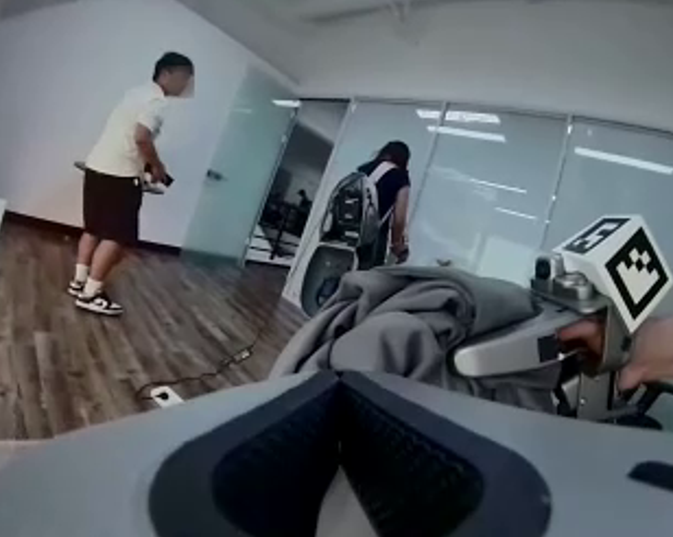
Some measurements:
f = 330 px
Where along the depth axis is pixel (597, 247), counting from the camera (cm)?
22.1 centimeters

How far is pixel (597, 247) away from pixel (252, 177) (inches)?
156.4 inches

